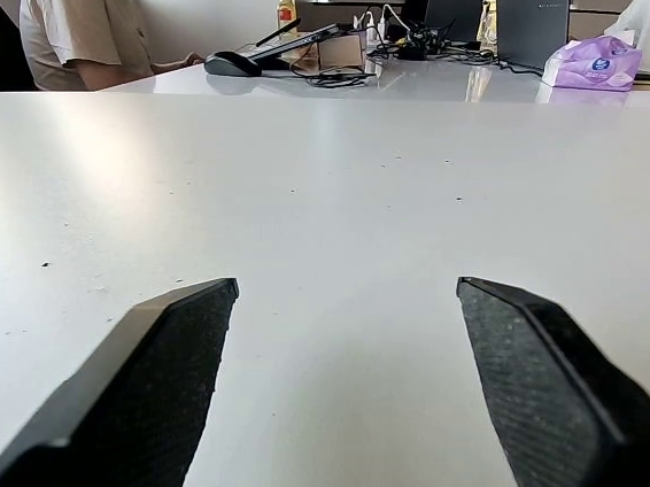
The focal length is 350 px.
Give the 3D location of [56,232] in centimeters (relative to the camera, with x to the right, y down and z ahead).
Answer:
(-14.4, -0.5, 19.3)

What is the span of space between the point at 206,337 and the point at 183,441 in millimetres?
23

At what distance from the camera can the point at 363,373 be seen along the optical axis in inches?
4.40

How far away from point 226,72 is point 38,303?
0.66 m

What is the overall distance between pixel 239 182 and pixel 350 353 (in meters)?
0.17

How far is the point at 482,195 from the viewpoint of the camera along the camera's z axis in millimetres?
227

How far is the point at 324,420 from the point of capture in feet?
0.32

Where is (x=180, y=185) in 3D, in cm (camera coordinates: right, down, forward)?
(-9.8, -3.9, 24.4)

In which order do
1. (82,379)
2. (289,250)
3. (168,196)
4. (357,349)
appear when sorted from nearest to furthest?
(82,379)
(357,349)
(289,250)
(168,196)

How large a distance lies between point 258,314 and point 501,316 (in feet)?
0.30

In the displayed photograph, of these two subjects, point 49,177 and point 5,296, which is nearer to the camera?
point 5,296

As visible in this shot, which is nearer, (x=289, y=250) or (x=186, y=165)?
(x=289, y=250)

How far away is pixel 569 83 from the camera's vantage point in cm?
57.1

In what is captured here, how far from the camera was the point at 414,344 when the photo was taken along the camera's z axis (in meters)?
0.12

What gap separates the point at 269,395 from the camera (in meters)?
0.11

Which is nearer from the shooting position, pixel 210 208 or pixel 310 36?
pixel 210 208

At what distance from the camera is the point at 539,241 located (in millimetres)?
180

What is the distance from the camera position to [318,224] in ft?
0.64

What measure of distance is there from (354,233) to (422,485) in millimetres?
122

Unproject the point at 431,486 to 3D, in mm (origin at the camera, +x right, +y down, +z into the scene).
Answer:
(27, 61, 83)

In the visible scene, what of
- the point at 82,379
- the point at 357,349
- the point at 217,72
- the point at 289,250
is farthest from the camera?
the point at 217,72

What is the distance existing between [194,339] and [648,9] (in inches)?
57.85

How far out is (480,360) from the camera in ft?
0.28
